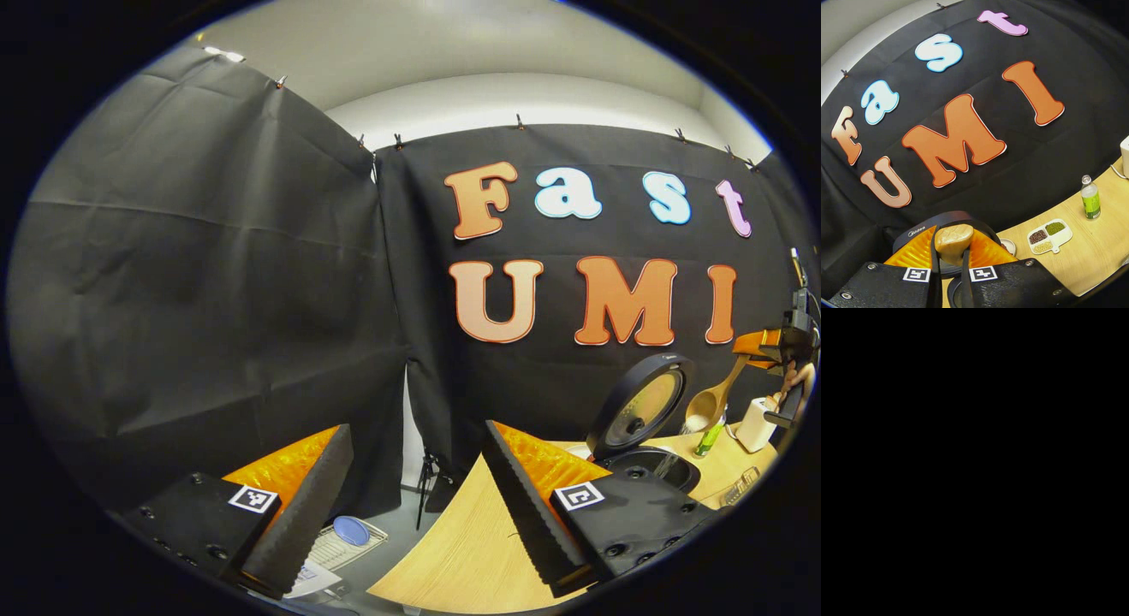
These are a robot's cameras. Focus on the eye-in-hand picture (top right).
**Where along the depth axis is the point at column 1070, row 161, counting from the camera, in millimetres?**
Roughly 607 mm from the viewpoint.

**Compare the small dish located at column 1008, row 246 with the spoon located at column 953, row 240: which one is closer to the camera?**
The spoon is nearer the lens.

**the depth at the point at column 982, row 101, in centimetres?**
The point at column 982, row 101 sits about 58.8 cm away.

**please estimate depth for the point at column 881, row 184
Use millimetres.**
I'd say 752 mm.

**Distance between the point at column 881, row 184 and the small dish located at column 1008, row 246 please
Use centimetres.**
Estimated: 75.1 cm.

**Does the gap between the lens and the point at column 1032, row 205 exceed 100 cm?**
No.

